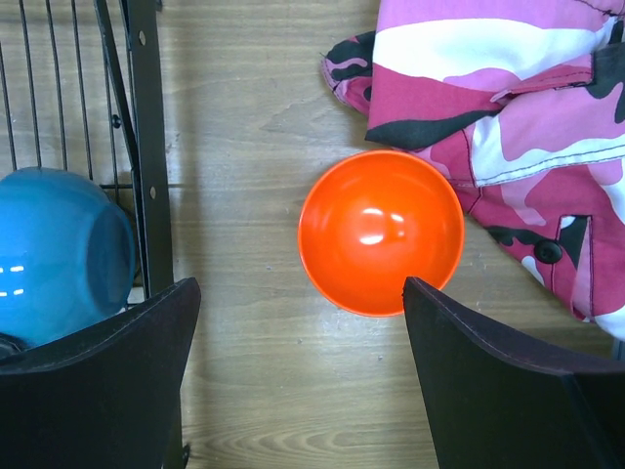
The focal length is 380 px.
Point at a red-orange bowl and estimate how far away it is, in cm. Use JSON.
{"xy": [383, 220], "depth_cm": 28.4}
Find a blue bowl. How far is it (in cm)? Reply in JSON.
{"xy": [65, 236], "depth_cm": 20.4}
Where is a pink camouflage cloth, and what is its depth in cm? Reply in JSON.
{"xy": [500, 92], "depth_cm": 23.7}
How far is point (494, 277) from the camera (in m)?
0.323
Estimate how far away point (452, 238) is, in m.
0.265
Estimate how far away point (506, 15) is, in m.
0.231
